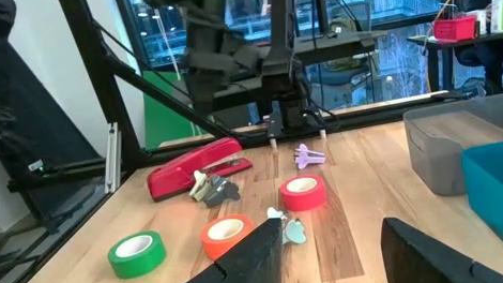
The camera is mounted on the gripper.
- From the wrist camera's view, on which side of the gripper, left or right, could another object sit without sharing the orange tape's side? Return JSON.
- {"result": "right"}
- Which of right or left would make the claim 'the orange tape isn't on the gripper's ___' a lie, judging by the camera view? Return JSON.
- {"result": "left"}
